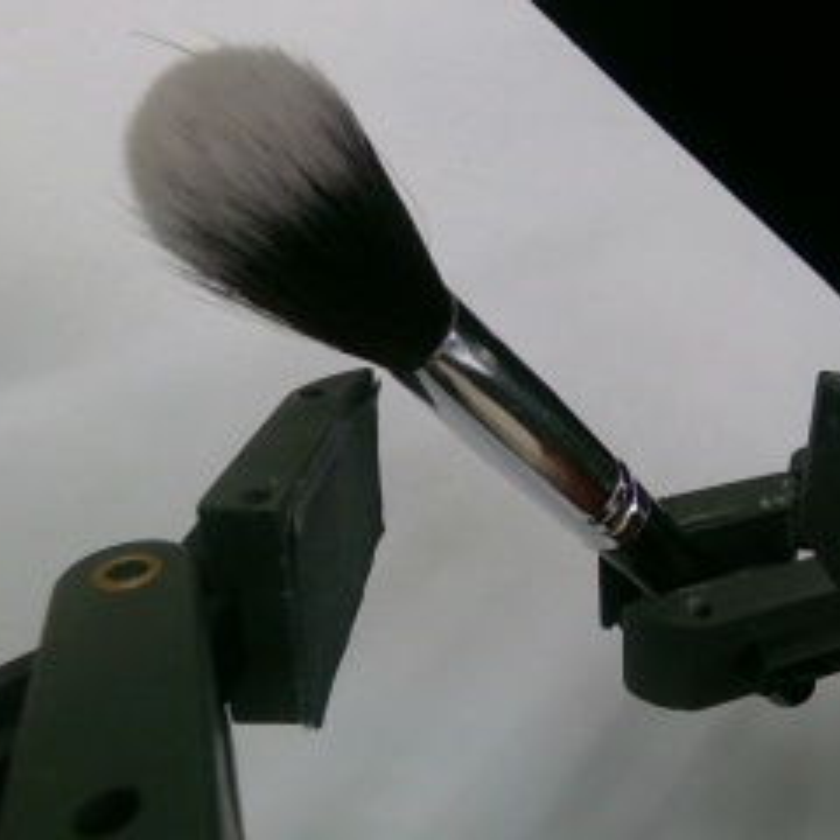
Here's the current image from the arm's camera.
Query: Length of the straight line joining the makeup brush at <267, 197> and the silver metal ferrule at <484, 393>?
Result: Approximately 3.4 cm.
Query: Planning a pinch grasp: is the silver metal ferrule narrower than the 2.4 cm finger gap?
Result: yes
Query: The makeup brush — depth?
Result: 7.3 cm.
